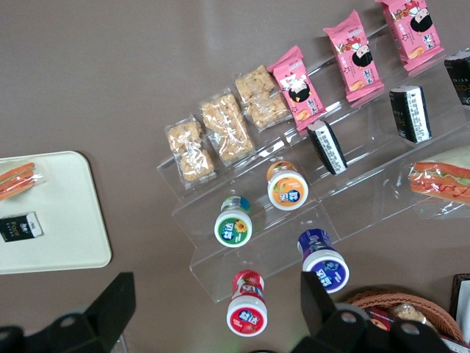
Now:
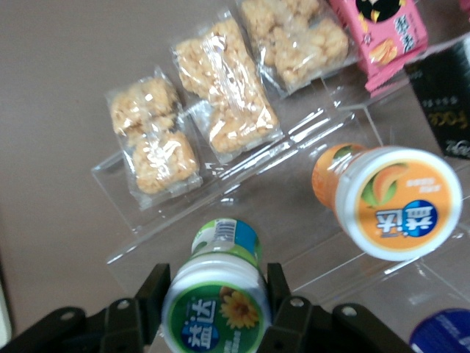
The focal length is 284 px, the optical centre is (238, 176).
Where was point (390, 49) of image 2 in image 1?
[305, 114]
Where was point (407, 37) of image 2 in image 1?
[313, 108]
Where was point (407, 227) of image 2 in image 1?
[289, 199]
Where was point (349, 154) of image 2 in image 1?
[278, 168]
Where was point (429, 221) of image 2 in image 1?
[297, 197]
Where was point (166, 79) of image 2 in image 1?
[196, 120]
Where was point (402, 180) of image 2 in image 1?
[287, 183]
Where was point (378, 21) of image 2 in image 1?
[299, 101]
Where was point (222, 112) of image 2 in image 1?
[225, 140]
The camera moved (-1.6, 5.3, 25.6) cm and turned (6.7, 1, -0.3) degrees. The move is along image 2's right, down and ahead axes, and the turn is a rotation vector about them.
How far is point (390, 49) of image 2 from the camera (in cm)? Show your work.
Match in image 1: (305, 114)
Lens distortion: small
Corrected for the turn = (305, 114) rotated by (-6.7, -1, 0.3) degrees = (299, 149)
Disparity in y = 149 - 49 = 100 px
Pixels from centre = 149 - 176 = -27 px
Depth = (focal length · move down - pixels from centre · move ahead) / disparity = (284 · 5.3 - (-27) · 25.6) / 100 = (1505.2 - (-691.2)) / 100 = 2196.4 / 100 = 22.0 cm
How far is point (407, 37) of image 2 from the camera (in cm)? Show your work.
Match in image 1: (313, 108)
Lens distortion: small
Corrected for the turn = (313, 108) rotated by (-6.7, -1, 0.3) degrees = (306, 143)
Disparity in y = 143 - 37 = 106 px
Pixels from centre = 143 - 176 = -33 px
Depth = (focal length · move down - pixels from centre · move ahead) / disparity = (284 · 5.3 - (-33) · 25.6) / 106 = (1505.2 - (-844.8)) / 106 = 2350 / 106 = 22.2 cm
